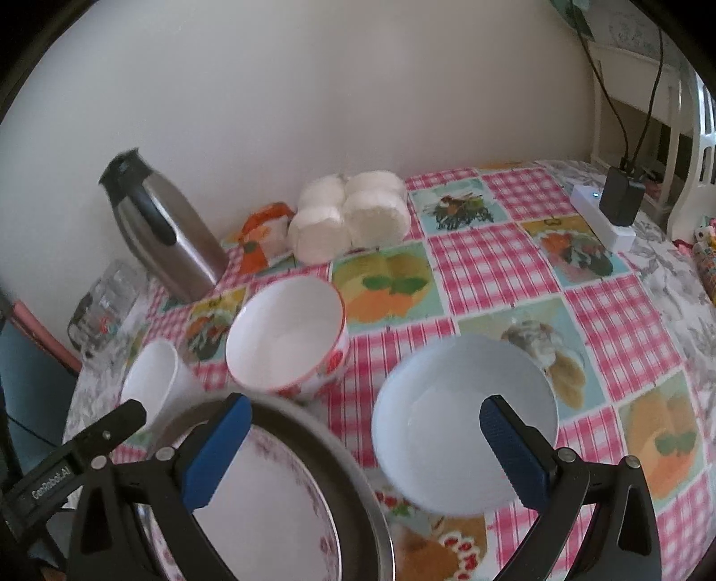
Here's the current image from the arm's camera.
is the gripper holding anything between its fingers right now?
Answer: no, the fingers are open with nothing held between them.
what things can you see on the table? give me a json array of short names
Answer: ["metal thermos jug", "white bowl with red rim", "plain white bowl", "white cup", "plate with floral rim", "round metal pan", "clear glass mugs", "white rounded items", "orange packet", "white power strip", "black plug", "checkered tablecloth"]
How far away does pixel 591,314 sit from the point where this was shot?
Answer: 19.9 cm
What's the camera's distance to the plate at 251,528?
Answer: 15.1 cm
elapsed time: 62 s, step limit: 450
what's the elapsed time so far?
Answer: the elapsed time is 62 s.
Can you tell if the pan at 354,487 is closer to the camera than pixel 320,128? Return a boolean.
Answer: true
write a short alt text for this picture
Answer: gripper over dishes on a checkered tablecloth
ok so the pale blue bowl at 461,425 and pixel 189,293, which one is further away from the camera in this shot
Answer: pixel 189,293
